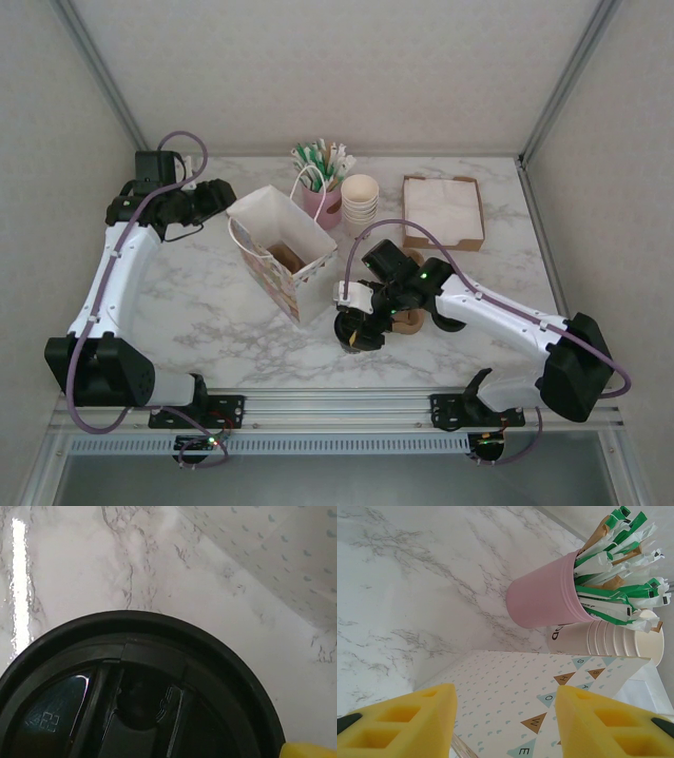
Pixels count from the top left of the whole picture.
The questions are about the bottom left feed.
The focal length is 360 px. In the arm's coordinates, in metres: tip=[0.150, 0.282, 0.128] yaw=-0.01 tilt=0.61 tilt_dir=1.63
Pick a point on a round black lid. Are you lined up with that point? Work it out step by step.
Round black lid: at (130, 736)
Spot straight below the gripper: (122, 757)
Error right in the picture ≈ 0.002 m
Error up in the picture ≈ 0.007 m
Picture right, in the arm's axes = (cos(yaw), sin(yaw)) = (cos(-0.01), sin(-0.01)) = (1.000, -0.010)
Picture up, in the arm's axes = (-sin(yaw), cos(yaw)) = (0.010, 1.000)
Move = error right · picture right + error up · picture up = 0.002 · (1.000, -0.010) + 0.007 · (0.010, 1.000) = (0.002, 0.007) m
New position = tip + move = (0.150, 0.282) + (0.002, 0.007) = (0.152, 0.289) m
Length of the move = √(0.002² + 0.007²) = 0.007 m
Lined up (within 0.02 m)? 0.007 < 0.02, so yes
